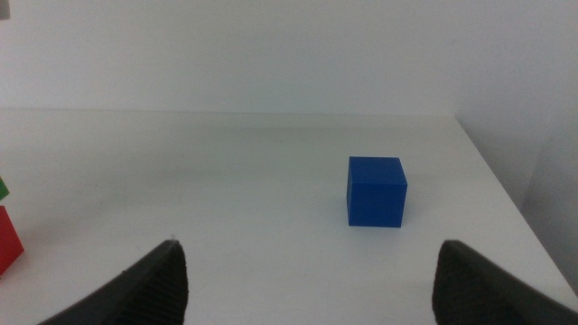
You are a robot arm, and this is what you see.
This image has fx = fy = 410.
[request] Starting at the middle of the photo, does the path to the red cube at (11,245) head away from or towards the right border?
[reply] Away from.
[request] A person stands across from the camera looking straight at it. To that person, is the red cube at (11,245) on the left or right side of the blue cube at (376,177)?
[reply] Right.
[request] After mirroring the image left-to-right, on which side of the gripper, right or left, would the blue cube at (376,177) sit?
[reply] Left.
